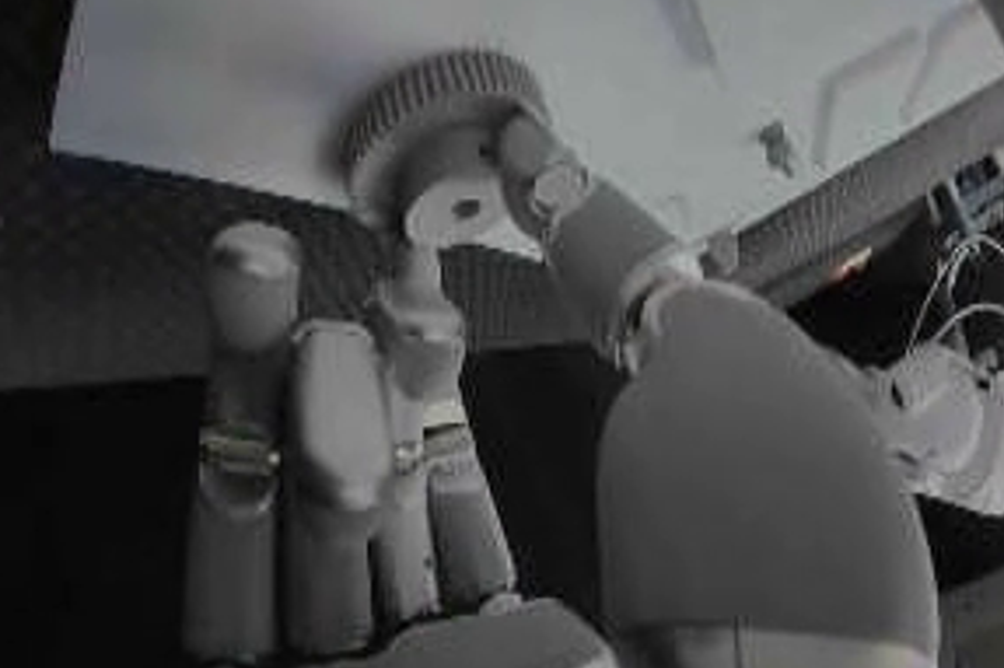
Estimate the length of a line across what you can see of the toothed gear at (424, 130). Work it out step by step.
Physical span ≈ 4.8 cm
Edge pixels: (346, 188), (515, 63)
Apparent span = √((515 - 346)² + (188 - 63)²) = 210 px
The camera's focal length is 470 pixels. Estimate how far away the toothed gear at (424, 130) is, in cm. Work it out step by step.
Distance = focal length · physical span / apparent span = 470 · 4.8 / 210 = 10.7 cm
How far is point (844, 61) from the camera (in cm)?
16.1
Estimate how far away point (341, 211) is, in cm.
14.9
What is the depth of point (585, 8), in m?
0.104
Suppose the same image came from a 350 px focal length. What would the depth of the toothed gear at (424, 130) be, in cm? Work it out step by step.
Distance = focal length · physical span / apparent span = 350 · 4.8 / 210 = 8.0 cm
